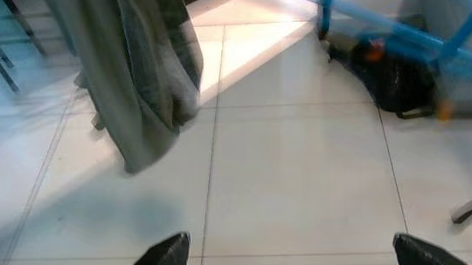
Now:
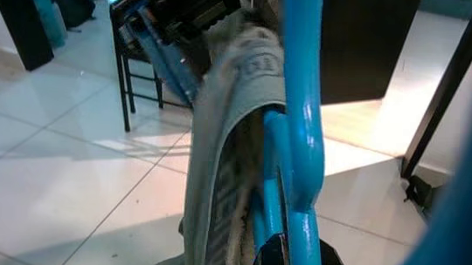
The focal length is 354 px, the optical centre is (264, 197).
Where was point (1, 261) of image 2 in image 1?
out of view
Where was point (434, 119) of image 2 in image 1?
out of view
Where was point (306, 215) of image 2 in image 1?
moved
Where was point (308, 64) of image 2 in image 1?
moved
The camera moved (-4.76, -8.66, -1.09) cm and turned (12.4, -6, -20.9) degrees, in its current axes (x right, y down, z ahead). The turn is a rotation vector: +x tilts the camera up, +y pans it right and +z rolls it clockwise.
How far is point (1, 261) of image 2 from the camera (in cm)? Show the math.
Match in image 1: out of view, so can't triangulate
Depth ≈ 96.1 cm
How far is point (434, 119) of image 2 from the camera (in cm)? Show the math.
Match in image 1: out of view, so can't triangulate
Depth ≈ 112.5 cm
